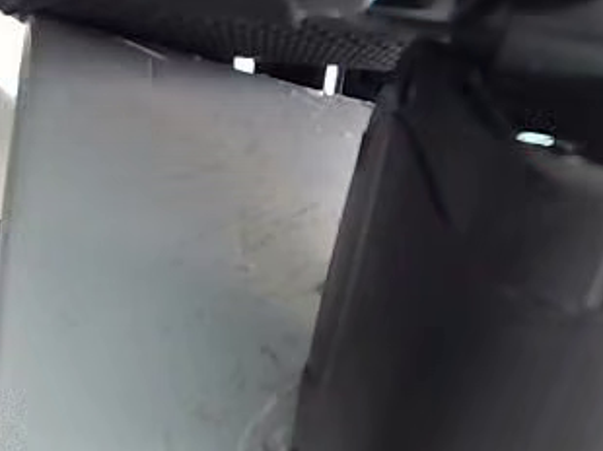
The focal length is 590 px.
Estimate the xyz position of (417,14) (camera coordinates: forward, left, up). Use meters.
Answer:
(0.062, -0.012, 0.023)

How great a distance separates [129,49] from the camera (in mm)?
87

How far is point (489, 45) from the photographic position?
0.06m

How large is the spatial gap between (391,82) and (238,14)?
0.02 m

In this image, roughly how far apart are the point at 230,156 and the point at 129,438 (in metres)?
0.05

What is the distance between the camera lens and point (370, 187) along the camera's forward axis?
0.07 metres

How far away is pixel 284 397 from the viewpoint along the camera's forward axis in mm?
99

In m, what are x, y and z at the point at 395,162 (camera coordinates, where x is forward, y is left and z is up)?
(0.064, -0.010, 0.007)

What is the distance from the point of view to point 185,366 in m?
0.10

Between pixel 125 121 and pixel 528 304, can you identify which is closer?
pixel 528 304

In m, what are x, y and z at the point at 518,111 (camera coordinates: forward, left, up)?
(0.064, -0.024, 0.013)

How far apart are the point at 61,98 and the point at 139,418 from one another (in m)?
0.05

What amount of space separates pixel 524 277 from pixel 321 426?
3.8cm

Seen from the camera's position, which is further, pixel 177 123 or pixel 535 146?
pixel 177 123

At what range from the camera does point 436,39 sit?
0.209 feet

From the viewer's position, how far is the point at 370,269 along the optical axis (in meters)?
0.07

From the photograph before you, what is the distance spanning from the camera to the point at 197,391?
0.312 feet

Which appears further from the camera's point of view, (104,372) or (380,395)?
(104,372)

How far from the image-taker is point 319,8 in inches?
2.44

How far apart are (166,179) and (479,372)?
5.6cm
